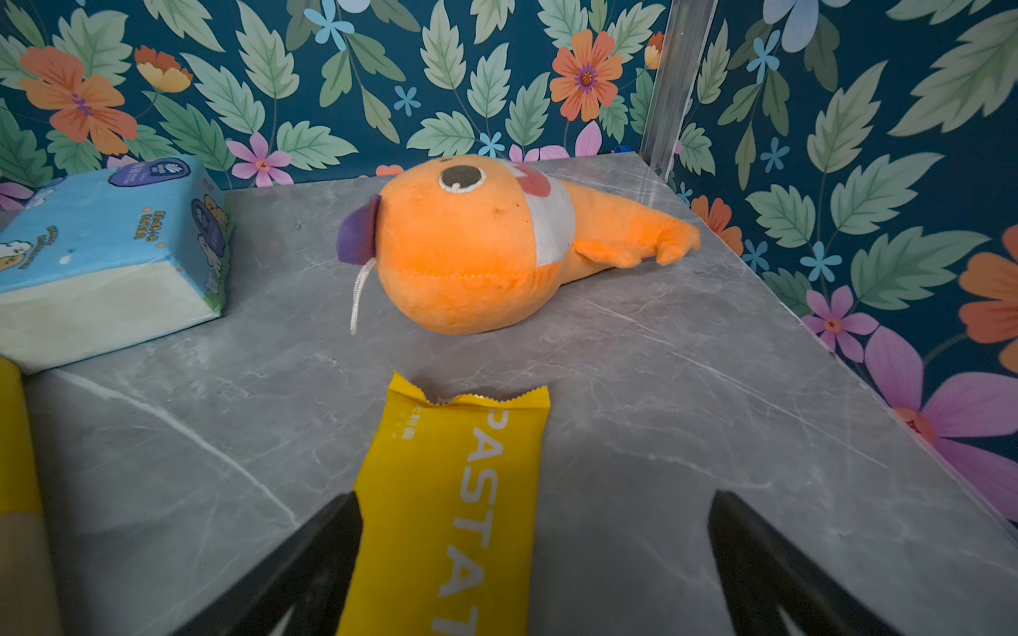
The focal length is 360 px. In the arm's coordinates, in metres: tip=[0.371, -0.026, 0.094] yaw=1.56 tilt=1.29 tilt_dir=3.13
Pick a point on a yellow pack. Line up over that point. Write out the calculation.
Yellow pack: pixel (447, 480)
Going straight down, the gripper lands at: (530, 578)
Offset right in the image ≈ -0.035 m
Offset up in the image ≈ 0.030 m
Image right, in the arm's axes = (cos(yaw), sin(yaw)) = (cos(1.56), sin(1.56)) = (0.011, 1.000)
Image up, in the arm's axes = (-sin(yaw), cos(yaw)) = (-1.000, 0.011)
Move = offset right × image right + offset up × image up = -0.035 × (0.011, 1.000) + 0.030 × (-1.000, 0.011) = (-0.030, -0.035) m
New position = tip + move = (0.371, -0.026) + (-0.030, -0.035) = (0.341, -0.061) m
Distance to move = √((-0.030)² + (-0.035)²) = 0.046 m
Lined up before the move (within 0.02 m)? 0.046 ≥ 0.02, so no
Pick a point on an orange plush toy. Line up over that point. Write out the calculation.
Orange plush toy: pixel (475, 232)
Going straight down, the gripper lands at: (530, 578)
Offset right in the image ≈ -0.025 m
Offset up in the image ≈ 0.113 m
Image right, in the arm's axes = (cos(yaw), sin(yaw)) = (cos(1.56), sin(1.56)) = (0.011, 1.000)
Image up, in the arm's axes = (-sin(yaw), cos(yaw)) = (-1.000, 0.011)
Move = offset right × image right + offset up × image up = -0.025 × (0.011, 1.000) + 0.113 × (-1.000, 0.011) = (-0.113, -0.024) m
New position = tip + move = (0.371, -0.026) + (-0.113, -0.024) = (0.258, -0.050) m
Distance to move = √((-0.113)² + (-0.024)²) = 0.116 m
Lined up before the move (within 0.02 m)? 0.116 ≥ 0.02, so no
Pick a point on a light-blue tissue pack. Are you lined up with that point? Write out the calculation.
Light-blue tissue pack: pixel (114, 248)
Going straight down, the gripper lands at: (530, 578)
Offset right in the image ≈ -0.236 m
Offset up in the image ≈ 0.137 m
Image right, in the arm's axes = (cos(yaw), sin(yaw)) = (cos(1.56), sin(1.56)) = (0.011, 1.000)
Image up, in the arm's axes = (-sin(yaw), cos(yaw)) = (-1.000, 0.011)
Move = offset right × image right + offset up × image up = -0.236 × (0.011, 1.000) + 0.137 × (-1.000, 0.011) = (-0.140, -0.234) m
New position = tip + move = (0.371, -0.026) + (-0.140, -0.234) = (0.231, -0.260) m
Distance to move = √((-0.140)² + (-0.234)²) = 0.273 m
Lined up (within 0.02 m)? 0.273 ≥ 0.02, so no
